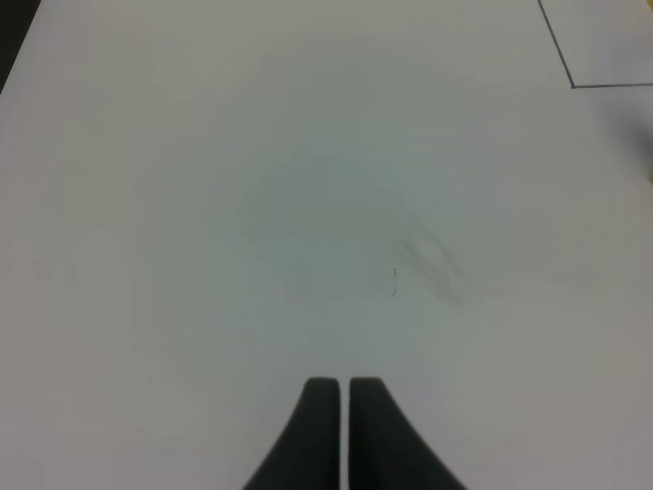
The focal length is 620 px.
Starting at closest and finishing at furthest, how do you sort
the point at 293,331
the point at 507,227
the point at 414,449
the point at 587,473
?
the point at 414,449 < the point at 587,473 < the point at 293,331 < the point at 507,227

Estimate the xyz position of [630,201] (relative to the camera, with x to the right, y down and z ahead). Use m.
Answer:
(0.213, -0.034, 0.447)

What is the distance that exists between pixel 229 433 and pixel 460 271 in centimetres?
18.1

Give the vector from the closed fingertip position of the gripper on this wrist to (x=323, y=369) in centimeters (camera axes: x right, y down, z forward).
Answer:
(-0.8, 4.2, 24.9)

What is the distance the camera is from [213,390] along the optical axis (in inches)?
14.36

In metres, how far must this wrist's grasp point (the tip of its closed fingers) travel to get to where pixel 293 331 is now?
0.266

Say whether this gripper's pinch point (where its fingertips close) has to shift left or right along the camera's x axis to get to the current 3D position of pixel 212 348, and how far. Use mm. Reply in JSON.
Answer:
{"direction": "left", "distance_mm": 77}

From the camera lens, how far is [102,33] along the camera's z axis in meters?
0.547

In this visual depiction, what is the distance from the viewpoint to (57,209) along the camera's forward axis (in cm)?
43.7

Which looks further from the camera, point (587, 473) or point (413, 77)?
point (413, 77)

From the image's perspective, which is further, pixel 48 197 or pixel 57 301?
pixel 48 197

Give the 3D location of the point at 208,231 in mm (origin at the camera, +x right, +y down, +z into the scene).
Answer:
(-86, -12, 429)

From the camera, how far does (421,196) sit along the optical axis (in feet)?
1.474

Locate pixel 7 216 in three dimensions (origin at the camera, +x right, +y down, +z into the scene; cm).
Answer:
(-22.4, -2.2, 43.2)

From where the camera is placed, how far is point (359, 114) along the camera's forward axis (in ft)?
1.623

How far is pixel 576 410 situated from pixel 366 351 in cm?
12.6

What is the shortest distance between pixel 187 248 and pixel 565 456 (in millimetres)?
266

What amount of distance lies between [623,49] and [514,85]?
0.361ft

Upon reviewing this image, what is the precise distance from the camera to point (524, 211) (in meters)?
0.442

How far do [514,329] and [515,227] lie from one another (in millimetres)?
80

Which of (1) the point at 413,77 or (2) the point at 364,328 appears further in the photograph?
(1) the point at 413,77

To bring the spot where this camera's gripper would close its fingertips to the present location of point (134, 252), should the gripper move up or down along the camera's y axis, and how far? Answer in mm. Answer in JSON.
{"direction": "up", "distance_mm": 28}

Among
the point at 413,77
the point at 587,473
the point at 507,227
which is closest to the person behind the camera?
the point at 587,473

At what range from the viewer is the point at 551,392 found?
0.368 metres

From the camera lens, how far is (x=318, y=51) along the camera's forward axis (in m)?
0.536

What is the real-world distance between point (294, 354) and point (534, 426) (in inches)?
5.71

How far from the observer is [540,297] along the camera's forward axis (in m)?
0.404
